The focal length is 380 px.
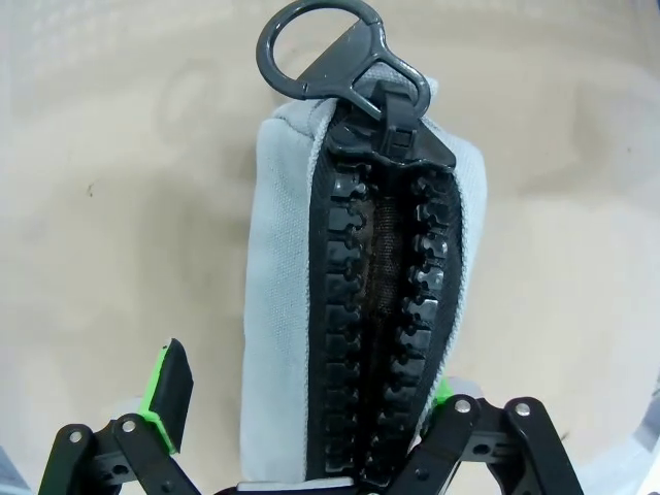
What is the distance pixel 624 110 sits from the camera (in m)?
0.151

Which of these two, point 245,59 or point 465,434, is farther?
point 245,59

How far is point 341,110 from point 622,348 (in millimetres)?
224

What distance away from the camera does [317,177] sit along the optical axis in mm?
91

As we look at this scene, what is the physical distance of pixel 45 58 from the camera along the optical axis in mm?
192

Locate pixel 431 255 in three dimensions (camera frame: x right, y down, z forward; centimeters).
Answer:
(2.7, -0.1, 9.2)

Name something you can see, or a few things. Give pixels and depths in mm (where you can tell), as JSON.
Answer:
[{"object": "zipper", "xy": [382, 310], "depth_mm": 101}, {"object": "pouch", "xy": [284, 310]}]

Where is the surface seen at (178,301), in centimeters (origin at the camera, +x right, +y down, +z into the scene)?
(-8.4, 2.5, 20.5)

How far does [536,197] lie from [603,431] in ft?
0.577

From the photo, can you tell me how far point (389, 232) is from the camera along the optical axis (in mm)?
100

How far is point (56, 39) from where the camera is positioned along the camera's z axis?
7.43 inches

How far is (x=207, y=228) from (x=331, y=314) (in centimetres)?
12.2

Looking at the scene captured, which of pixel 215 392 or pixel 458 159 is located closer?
pixel 458 159

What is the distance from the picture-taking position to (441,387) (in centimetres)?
10.7

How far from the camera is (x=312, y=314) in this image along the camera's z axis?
9.5 centimetres

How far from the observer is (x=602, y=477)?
0.645 feet

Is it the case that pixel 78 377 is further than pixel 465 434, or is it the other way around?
pixel 78 377

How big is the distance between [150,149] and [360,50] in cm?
14.3
